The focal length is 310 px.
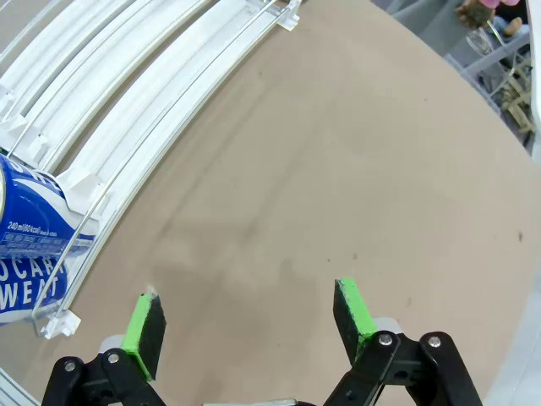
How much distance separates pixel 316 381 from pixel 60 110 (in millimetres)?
342

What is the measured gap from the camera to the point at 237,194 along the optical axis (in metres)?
0.26

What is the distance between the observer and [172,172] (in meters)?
0.25

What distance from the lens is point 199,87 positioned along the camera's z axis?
256mm

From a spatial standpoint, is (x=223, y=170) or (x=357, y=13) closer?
(x=223, y=170)

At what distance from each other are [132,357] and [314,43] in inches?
12.71

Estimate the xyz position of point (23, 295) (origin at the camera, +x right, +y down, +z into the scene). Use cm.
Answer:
(-15.4, 5.3, 14.1)

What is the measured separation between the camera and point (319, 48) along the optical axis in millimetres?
296

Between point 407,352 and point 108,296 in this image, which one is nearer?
point 407,352

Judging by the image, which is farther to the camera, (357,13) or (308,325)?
(357,13)

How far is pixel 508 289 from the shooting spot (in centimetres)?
32.1

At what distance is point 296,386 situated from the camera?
0.25 m

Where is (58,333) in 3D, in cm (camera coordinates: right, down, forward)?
(-17.2, 10.1, 19.3)

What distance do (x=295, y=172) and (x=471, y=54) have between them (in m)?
1.92

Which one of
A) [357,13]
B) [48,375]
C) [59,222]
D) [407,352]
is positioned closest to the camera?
[407,352]

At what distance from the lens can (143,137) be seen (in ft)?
0.79

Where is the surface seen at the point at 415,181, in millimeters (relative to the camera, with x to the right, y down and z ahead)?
(153, -30, 300)

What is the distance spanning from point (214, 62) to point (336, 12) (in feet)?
0.56

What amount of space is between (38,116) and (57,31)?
0.343ft

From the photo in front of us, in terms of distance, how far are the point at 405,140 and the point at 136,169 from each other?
0.878 feet

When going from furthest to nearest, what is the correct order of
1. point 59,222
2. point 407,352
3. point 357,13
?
point 357,13 → point 59,222 → point 407,352

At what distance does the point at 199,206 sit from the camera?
0.25 m

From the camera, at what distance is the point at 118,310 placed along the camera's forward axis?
22.3 cm
